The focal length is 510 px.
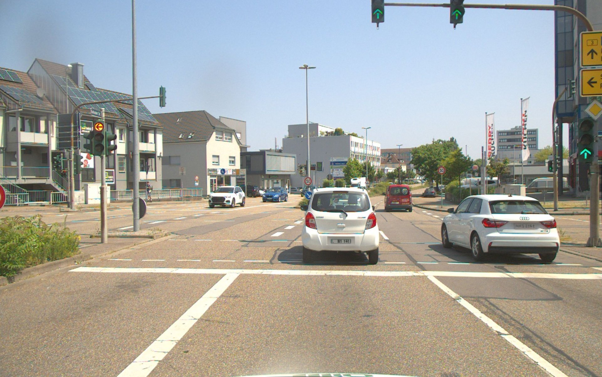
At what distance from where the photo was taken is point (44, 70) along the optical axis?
158 feet

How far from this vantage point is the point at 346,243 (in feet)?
32.8

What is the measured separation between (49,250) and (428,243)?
32.2 feet

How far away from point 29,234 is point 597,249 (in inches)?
517

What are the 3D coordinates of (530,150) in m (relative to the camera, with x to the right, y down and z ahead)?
(15.14, -2.21, 34.14)

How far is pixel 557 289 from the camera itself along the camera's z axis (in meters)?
7.85

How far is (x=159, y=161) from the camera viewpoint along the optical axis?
62.0 metres

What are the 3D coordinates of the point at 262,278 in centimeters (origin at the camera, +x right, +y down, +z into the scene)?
(-74, 152, 866)

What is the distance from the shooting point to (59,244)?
9911mm

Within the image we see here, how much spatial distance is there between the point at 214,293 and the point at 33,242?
3.68m

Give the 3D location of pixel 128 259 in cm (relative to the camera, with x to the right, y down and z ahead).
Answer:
(-384, 152, 1094)

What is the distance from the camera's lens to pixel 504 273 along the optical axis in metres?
9.34

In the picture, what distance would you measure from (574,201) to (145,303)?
3837cm

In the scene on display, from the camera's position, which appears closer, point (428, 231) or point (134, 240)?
point (134, 240)

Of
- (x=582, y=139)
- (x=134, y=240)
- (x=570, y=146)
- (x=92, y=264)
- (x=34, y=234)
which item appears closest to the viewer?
(x=34, y=234)

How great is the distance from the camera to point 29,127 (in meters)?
45.5

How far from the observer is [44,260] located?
31.0 feet

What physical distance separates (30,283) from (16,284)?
0.19m

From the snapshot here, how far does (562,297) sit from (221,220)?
1772 cm

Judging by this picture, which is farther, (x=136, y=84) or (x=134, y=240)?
(x=136, y=84)

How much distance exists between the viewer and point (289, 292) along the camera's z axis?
303 inches

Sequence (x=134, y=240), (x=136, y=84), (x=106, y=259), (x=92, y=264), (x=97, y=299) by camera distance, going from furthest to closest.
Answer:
(x=136, y=84) > (x=134, y=240) > (x=106, y=259) > (x=92, y=264) > (x=97, y=299)

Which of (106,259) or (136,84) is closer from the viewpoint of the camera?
(106,259)
